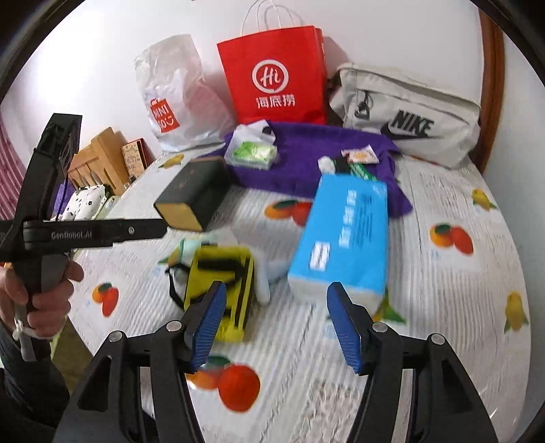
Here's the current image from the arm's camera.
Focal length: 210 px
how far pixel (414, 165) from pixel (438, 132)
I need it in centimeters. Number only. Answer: 9.7
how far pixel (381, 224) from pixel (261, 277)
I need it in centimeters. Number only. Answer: 13.8
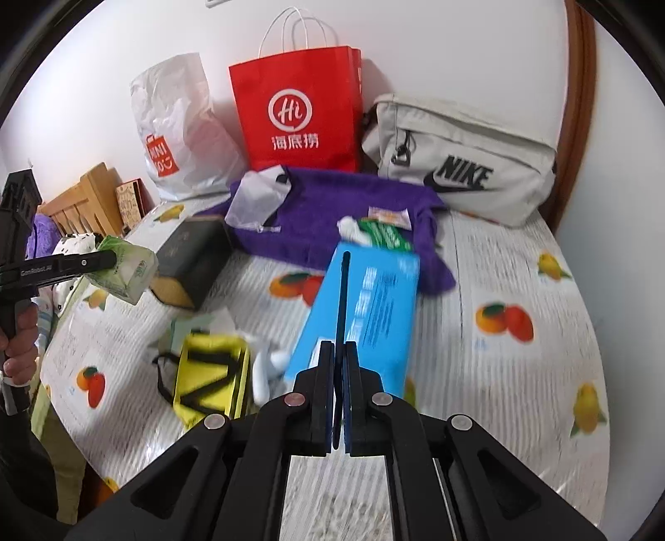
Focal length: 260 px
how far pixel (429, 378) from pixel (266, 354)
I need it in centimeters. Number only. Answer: 15.7
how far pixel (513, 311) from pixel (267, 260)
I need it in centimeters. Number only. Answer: 33.1
